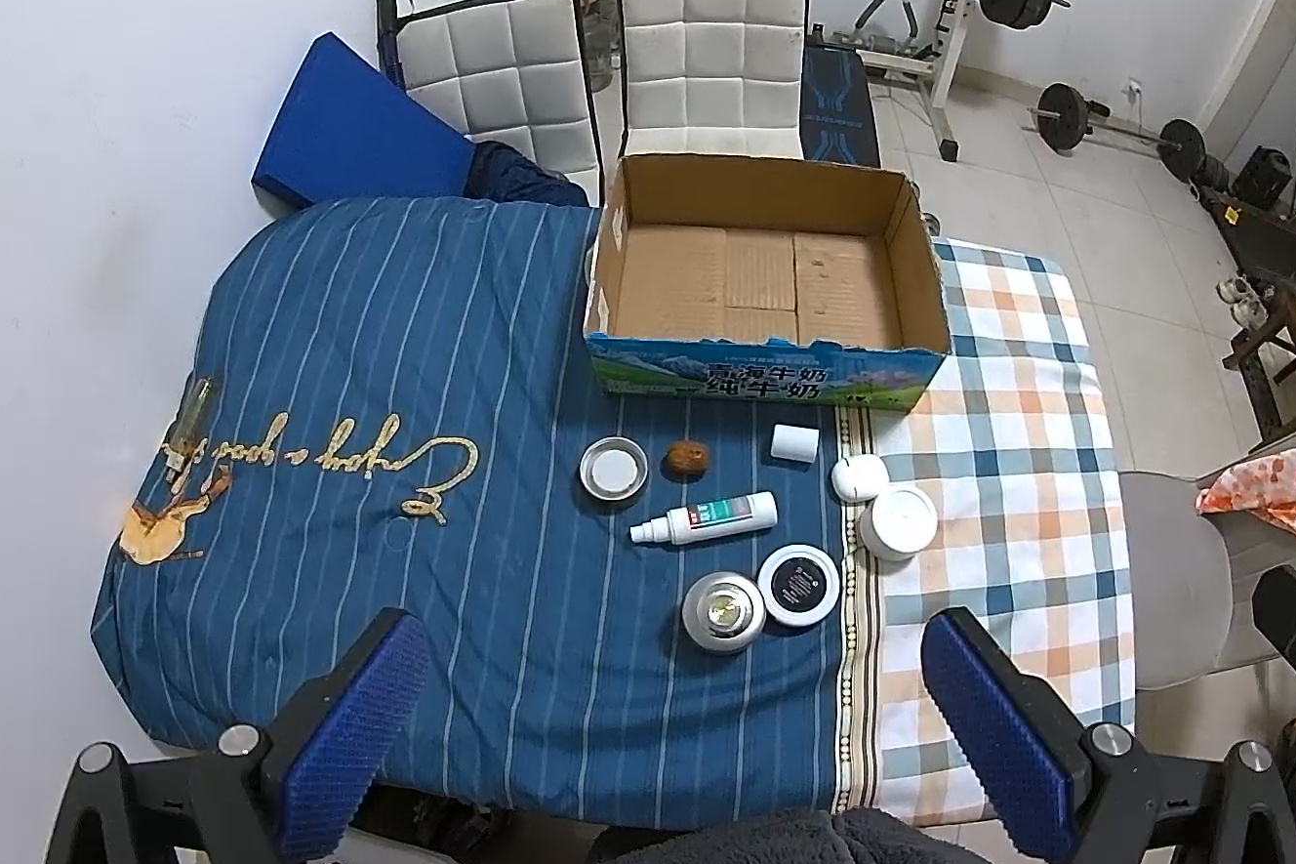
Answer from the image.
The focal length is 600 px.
which way does the blue cushion at 348,133 move in the image to get to the brown nut, up or down? Answer: Down.
If the silver tin at 722,613 were picked up and set down at the blue cushion at 348,133, which way would it have moved across the image: left or right? Answer: Left.
Is a gripper opening of 14 cm too small to fit around the open tin at 613,467? Return a boolean. Answer: False
The silver tin at 722,613 doesn't move. Which direction in the frame, up or down, does the empty cardboard box at 766,279 have to travel to reach it? Answer: Down.
